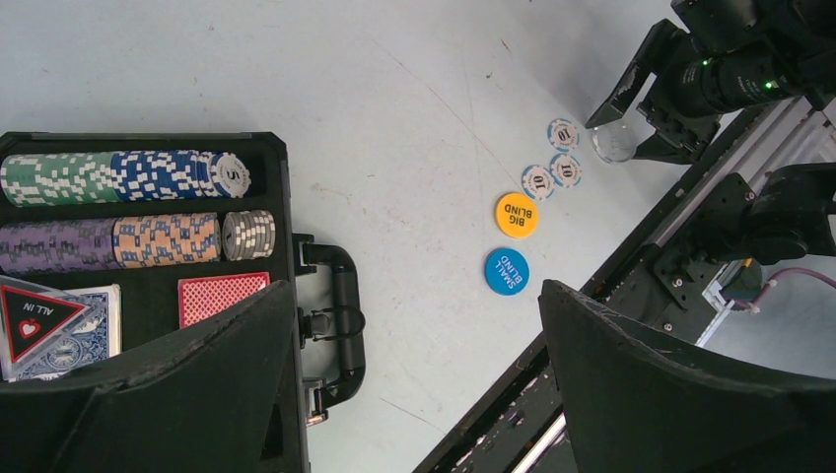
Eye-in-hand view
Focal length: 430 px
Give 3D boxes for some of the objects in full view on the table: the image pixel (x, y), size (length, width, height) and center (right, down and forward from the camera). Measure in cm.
white poker chip: [229, 175], [3.4, 2.8, 6.0], [-16.1, -4.8, 37.1] cm

